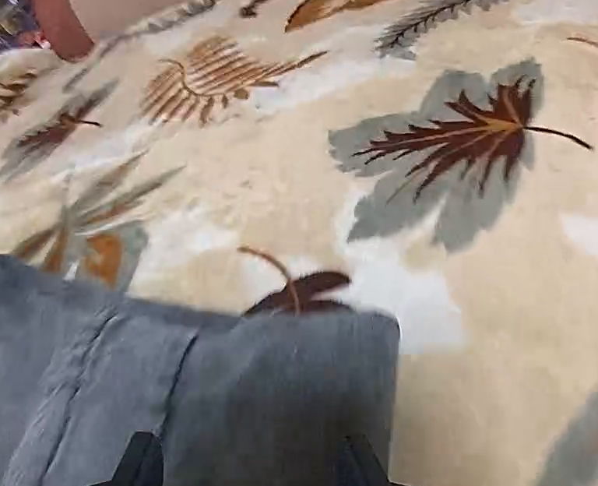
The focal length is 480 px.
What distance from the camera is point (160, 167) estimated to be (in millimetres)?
321

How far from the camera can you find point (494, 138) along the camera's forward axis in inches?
9.77

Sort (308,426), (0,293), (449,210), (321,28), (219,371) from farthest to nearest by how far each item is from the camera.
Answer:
(321,28) > (0,293) > (449,210) > (219,371) > (308,426)

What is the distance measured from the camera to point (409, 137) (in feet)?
0.875

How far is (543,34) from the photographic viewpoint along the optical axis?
11.92 inches

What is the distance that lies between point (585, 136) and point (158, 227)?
256 millimetres

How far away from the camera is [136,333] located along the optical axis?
0.213 m

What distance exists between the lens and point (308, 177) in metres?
0.268

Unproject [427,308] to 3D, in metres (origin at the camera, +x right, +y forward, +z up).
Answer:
(0.054, 0.194, -0.026)

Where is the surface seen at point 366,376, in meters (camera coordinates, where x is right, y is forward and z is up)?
(0.024, 0.160, -0.046)

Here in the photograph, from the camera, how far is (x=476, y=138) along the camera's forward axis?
25.2 centimetres

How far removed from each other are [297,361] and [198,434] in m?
0.046

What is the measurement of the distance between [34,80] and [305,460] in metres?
0.665

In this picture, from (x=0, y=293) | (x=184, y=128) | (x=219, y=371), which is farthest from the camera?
(x=184, y=128)

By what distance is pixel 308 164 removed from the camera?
0.275m

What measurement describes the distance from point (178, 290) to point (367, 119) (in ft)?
0.497

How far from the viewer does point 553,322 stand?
0.172 meters

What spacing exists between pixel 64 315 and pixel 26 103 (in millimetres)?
441

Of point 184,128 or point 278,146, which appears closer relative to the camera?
point 278,146

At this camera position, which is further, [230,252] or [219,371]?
[230,252]

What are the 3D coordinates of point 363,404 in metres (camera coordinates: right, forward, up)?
(0.022, 0.153, -0.053)

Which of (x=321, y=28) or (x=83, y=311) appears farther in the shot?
(x=321, y=28)

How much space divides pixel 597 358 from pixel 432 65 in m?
0.225
